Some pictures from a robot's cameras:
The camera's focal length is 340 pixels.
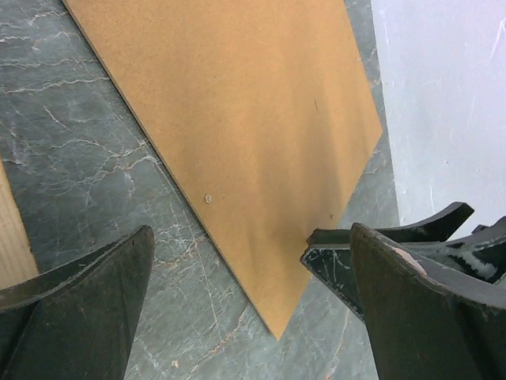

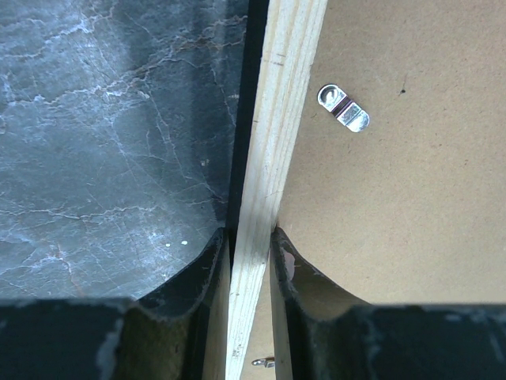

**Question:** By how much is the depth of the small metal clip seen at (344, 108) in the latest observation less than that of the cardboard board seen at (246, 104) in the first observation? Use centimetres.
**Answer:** 10.7

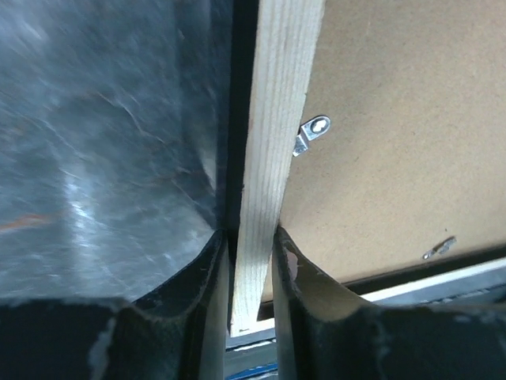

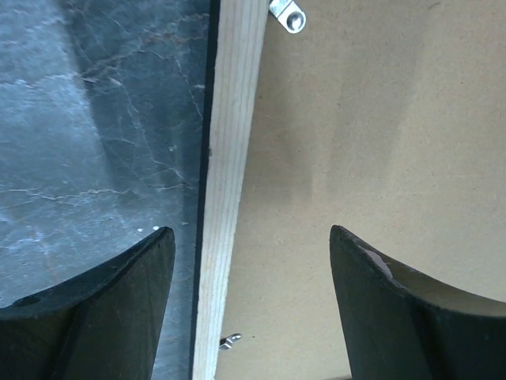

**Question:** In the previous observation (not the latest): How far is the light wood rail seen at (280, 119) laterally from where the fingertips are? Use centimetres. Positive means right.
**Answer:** +0.9

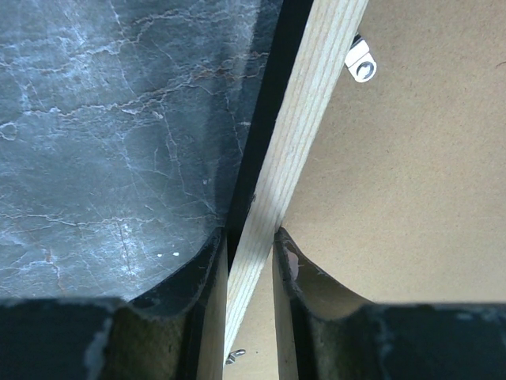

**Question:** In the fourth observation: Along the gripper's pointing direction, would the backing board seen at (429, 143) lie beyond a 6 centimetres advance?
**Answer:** no

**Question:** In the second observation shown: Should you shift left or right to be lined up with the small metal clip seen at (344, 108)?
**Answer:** right

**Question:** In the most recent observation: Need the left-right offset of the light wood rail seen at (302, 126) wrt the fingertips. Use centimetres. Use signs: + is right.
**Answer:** +1.7

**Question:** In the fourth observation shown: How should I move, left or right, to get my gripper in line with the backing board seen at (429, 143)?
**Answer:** right

